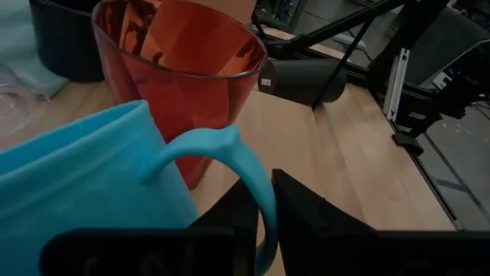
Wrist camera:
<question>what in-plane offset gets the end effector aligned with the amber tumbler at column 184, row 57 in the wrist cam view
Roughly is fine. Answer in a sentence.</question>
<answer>The alignment correction needed for the amber tumbler at column 184, row 57 in the gripper's own frame is 5 cm left and 5 cm up.</answer>
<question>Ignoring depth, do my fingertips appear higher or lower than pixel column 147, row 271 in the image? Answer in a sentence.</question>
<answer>In the image, the fingertips appear higher than pixel column 147, row 271.</answer>
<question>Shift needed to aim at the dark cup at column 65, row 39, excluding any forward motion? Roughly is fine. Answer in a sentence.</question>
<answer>The end effector points straight at the dark cup at column 65, row 39 after shifting 20 cm left and 7 cm up.</answer>
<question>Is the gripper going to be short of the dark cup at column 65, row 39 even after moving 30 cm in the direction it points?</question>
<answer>no</answer>
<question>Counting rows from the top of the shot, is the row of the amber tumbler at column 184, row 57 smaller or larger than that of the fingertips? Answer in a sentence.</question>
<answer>The row number is smaller for the amber tumbler at column 184, row 57.</answer>
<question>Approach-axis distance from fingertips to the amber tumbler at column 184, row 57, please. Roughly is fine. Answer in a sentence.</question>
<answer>Along the tool axis, the amber tumbler at column 184, row 57 sits beyond the tool tip by 9 cm.</answer>
